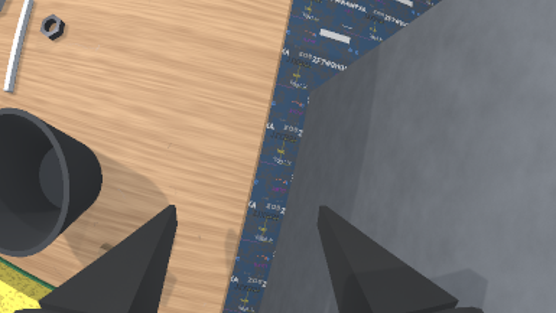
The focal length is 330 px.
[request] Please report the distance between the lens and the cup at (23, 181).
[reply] 162mm
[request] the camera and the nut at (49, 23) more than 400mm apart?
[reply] no
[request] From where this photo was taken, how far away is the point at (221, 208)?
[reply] 207mm
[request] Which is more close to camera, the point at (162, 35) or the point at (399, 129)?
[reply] the point at (162, 35)
